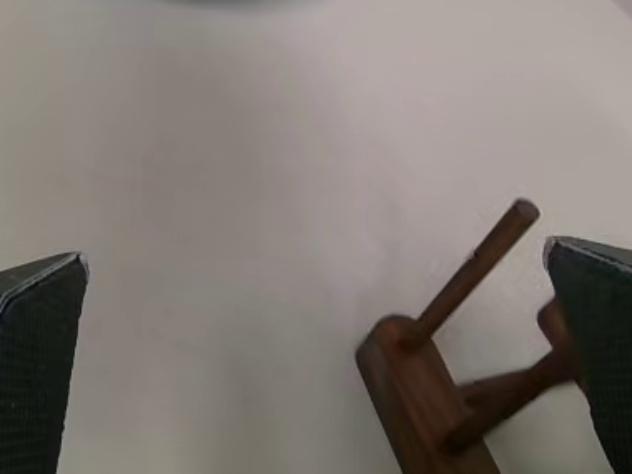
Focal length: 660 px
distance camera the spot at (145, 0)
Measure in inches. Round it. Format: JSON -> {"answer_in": 13}
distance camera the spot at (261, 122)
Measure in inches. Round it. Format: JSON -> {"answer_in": 12}
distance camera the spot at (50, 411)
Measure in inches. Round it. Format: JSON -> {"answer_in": 3}
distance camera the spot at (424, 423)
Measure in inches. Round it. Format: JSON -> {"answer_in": 9}
